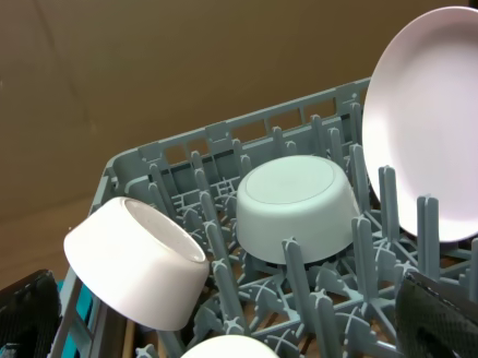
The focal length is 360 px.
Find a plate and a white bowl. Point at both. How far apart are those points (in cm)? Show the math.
Plate: at (455, 117), depth ≈ 28.9 cm
White bowl: at (296, 198), depth ≈ 28.5 cm
Offset across the image ≈ 14.8 cm
Depth offset = 28.9 − 28.5 = 0.4 cm
Distance = √(offset across the image² + depth offset²) = √(14.8² + 0.4²) = 14.8 cm
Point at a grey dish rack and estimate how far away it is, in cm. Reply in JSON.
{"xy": [302, 290], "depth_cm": 26.4}
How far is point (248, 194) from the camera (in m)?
0.311
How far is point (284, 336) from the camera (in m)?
0.267
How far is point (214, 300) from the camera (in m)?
0.313
